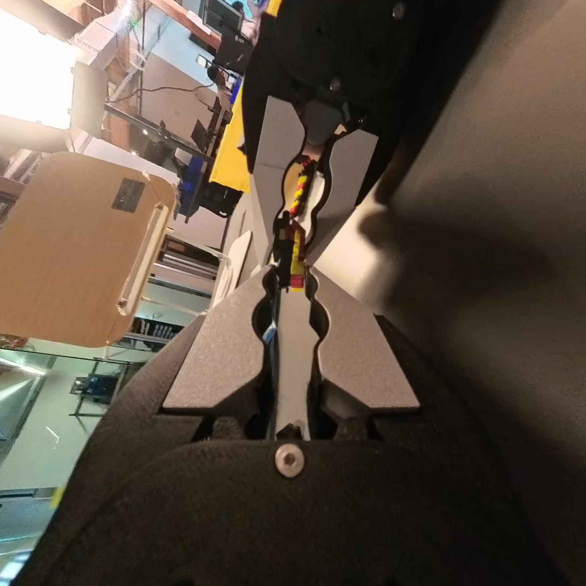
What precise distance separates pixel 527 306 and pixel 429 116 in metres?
0.14

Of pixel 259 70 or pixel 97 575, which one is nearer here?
pixel 97 575

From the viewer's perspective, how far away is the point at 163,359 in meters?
0.08

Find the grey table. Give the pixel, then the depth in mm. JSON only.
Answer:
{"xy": [475, 222], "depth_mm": 114}

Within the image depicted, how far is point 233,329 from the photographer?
89 mm

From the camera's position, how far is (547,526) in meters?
0.07

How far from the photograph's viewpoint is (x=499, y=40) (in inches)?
5.14

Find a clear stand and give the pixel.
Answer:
[294,360]

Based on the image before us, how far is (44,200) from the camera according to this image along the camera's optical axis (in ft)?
1.42

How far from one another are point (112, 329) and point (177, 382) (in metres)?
0.43

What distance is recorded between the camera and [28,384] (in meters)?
4.48

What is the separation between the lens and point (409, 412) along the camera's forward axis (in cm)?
6.4

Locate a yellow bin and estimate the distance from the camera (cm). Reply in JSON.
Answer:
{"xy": [228, 152], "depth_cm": 37.6}

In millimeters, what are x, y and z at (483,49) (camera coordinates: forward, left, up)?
(138, -107, 137)

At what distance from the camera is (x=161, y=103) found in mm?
4922

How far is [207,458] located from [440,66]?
246mm

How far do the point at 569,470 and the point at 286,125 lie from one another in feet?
0.59

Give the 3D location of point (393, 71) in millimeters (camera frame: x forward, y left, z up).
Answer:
(131, -54, 118)

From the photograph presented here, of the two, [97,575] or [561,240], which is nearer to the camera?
[97,575]

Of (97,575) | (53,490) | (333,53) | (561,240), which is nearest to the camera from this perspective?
(97,575)
